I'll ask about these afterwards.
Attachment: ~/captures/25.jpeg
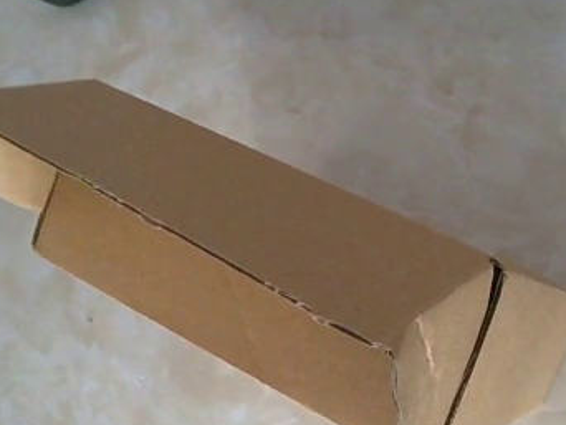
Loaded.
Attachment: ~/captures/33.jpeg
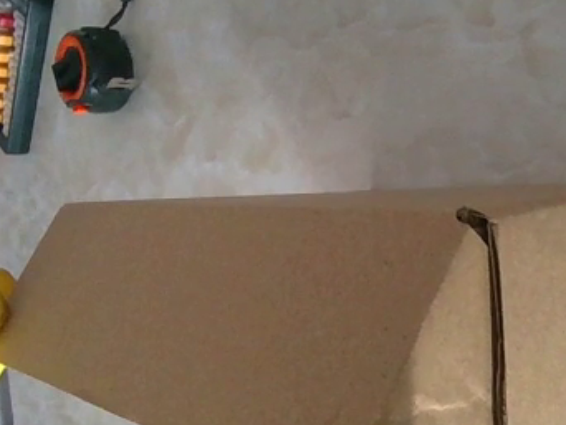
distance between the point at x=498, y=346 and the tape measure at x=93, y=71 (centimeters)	38.5
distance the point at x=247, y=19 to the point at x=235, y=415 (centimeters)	29.6
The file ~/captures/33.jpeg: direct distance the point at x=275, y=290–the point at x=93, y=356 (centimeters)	5.4
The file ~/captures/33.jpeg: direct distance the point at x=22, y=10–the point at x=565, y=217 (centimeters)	51.9
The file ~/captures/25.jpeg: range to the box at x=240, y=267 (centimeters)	12.5
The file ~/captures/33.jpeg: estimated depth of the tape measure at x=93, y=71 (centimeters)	43.9
